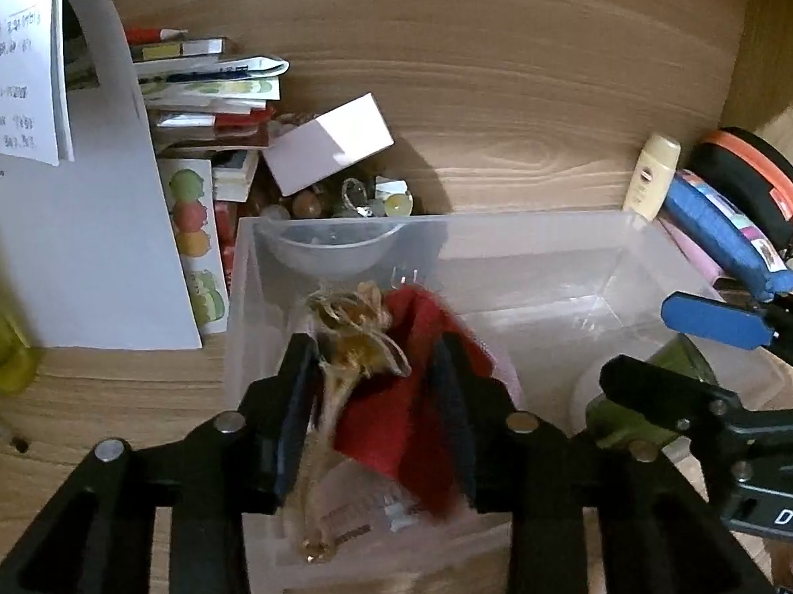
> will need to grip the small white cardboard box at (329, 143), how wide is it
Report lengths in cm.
Something like 3.3 centimetres.
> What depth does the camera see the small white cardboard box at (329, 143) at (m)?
I'd estimate 0.226 metres.
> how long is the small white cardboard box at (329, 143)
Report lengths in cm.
It measures roughly 7.1 centimetres.
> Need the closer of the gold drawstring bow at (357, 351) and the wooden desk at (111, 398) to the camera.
The gold drawstring bow sits closer.
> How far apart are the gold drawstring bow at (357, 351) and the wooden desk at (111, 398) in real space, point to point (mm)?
They're about 168 millimetres apart.
